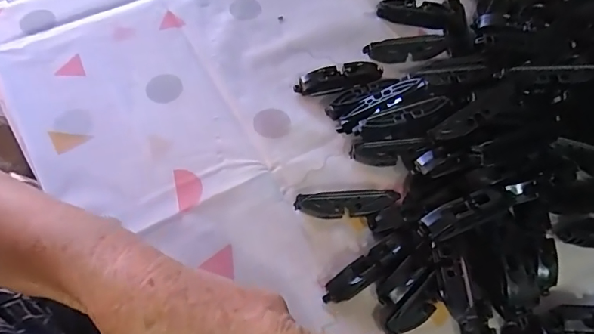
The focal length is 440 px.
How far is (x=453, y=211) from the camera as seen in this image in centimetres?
30.7

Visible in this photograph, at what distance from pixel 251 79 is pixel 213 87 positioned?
0.035m

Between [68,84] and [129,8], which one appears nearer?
[68,84]

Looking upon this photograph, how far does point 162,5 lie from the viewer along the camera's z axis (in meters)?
0.443

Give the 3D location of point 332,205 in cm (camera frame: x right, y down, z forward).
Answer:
(2.8, 3.0, 34.4)

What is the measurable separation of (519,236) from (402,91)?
14.3 cm

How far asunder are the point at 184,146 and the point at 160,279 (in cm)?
18.3

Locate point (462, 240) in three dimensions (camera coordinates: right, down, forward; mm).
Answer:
(121, 54, 327)

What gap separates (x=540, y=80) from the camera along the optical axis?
0.359 m

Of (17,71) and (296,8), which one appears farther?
(296,8)

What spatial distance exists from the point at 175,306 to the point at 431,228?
18.2cm

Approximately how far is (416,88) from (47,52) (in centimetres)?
33.0

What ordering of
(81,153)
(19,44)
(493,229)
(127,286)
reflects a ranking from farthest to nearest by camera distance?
(19,44) > (81,153) > (493,229) > (127,286)

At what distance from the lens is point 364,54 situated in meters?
0.426

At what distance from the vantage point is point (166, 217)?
13.58 inches

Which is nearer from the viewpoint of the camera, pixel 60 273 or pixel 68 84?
pixel 60 273

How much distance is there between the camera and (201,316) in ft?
0.661

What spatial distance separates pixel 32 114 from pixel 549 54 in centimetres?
44.4

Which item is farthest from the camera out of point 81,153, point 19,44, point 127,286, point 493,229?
point 19,44

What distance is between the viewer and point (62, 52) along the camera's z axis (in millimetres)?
406

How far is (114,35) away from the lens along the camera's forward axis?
1.382ft

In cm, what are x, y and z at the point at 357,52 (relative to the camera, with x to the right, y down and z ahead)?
(5.8, -11.0, 42.5)

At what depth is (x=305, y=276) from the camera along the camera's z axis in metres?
0.335
